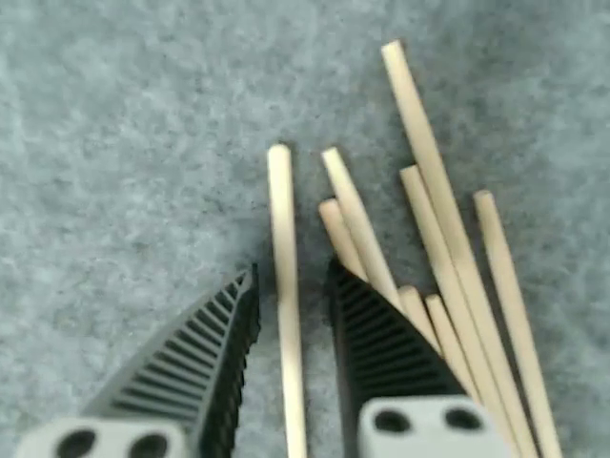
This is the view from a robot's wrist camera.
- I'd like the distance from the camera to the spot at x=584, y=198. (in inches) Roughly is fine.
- 5 in
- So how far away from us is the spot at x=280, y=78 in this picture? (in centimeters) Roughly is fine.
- 10 cm
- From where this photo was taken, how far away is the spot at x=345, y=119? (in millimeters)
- 107 mm
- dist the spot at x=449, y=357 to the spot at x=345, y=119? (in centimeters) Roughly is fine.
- 7 cm
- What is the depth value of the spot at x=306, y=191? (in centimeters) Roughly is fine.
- 11 cm
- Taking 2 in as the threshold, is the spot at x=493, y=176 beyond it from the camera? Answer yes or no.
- yes
